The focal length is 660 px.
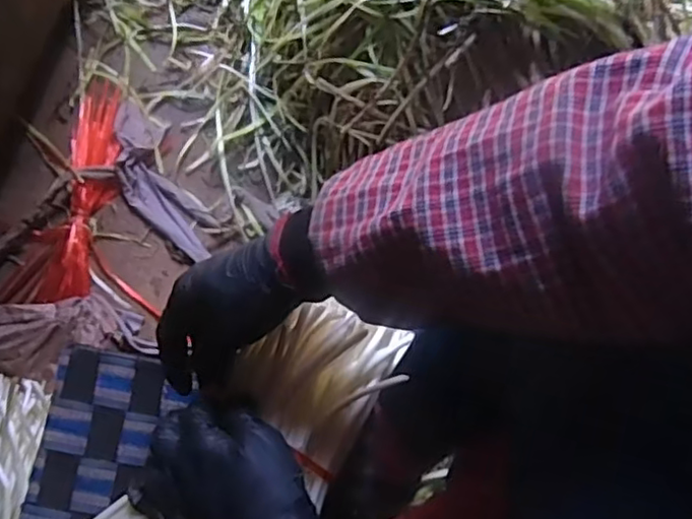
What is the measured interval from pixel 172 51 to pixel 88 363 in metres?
0.471

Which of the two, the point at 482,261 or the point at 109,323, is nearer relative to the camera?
the point at 482,261

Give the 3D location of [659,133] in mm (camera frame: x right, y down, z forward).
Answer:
(108, -43, 246)

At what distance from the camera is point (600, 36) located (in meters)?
0.554

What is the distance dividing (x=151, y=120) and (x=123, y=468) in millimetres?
460

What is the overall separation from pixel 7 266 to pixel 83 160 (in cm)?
15.1

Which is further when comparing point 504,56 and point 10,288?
point 10,288

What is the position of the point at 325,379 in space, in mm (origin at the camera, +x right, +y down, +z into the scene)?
(-15, 81, 440)

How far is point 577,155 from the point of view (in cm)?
27.2

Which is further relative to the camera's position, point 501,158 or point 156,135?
point 156,135

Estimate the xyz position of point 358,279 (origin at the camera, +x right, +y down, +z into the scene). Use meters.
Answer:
(0.005, 0.010, 0.327)

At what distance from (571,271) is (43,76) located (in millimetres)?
724

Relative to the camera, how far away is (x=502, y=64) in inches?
22.38

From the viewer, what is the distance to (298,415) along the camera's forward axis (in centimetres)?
43.1

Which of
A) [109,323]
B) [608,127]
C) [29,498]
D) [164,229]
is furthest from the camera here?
[164,229]

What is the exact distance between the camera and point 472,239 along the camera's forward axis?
29.4 cm

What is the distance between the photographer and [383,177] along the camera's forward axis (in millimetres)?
336

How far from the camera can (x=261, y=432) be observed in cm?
38.2

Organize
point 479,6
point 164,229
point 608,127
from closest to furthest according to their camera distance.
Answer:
point 608,127, point 479,6, point 164,229

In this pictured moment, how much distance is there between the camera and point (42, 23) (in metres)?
0.724

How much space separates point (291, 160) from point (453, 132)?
47.4 cm

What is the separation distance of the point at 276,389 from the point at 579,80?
10.23 inches

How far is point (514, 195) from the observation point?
282 millimetres
